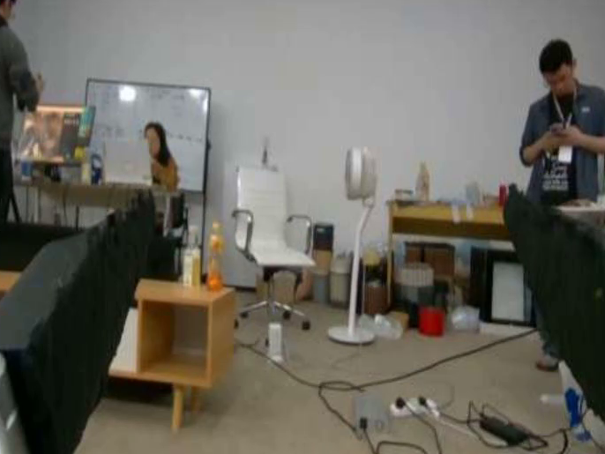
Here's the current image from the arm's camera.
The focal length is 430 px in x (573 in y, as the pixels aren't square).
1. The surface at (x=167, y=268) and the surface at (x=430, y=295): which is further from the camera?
The surface at (x=430, y=295)
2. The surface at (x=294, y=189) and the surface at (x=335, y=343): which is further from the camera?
The surface at (x=294, y=189)
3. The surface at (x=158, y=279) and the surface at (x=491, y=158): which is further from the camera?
The surface at (x=491, y=158)
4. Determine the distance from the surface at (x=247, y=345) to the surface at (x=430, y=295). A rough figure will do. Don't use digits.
One hundred sixty-two centimetres
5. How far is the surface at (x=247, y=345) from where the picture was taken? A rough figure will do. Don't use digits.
Two hundred sixty-one centimetres
